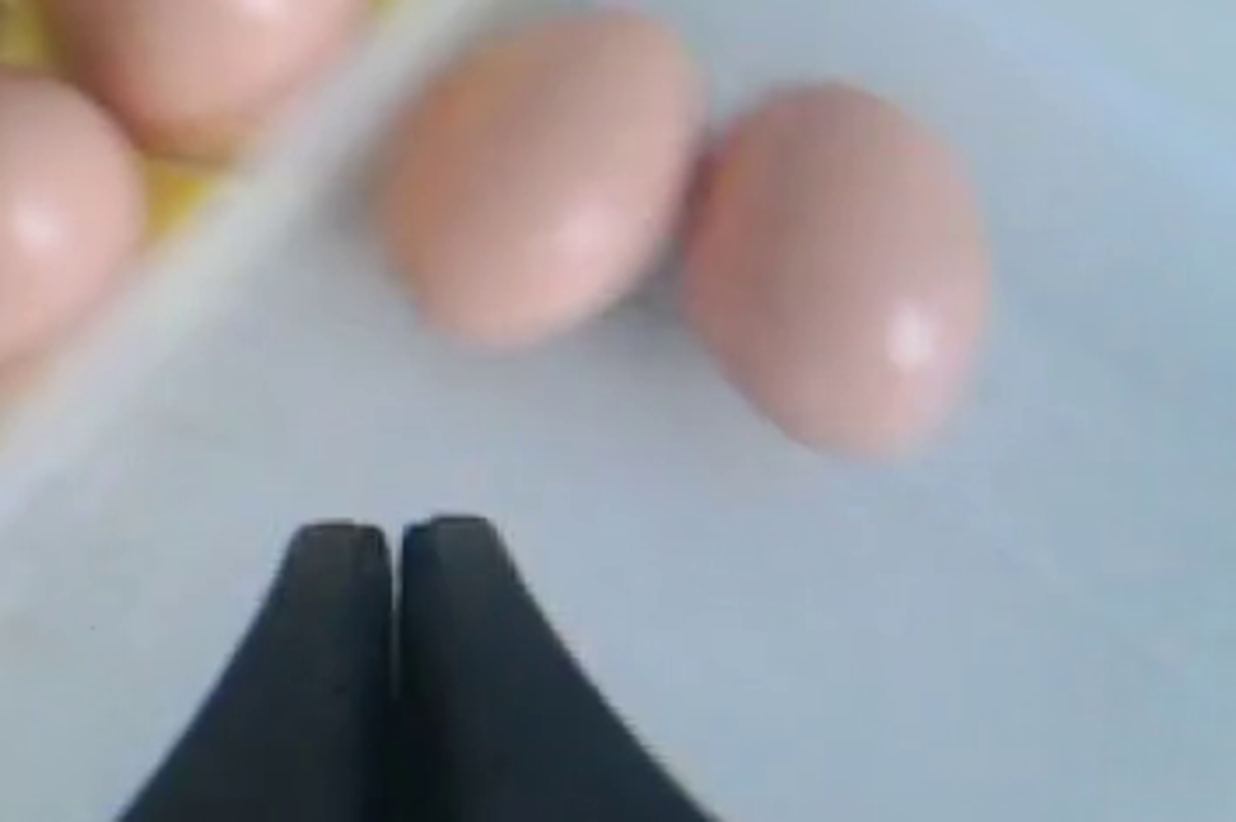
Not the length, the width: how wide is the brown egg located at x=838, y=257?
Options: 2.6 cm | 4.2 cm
4.2 cm
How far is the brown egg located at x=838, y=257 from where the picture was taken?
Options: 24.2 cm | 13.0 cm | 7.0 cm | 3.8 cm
24.2 cm
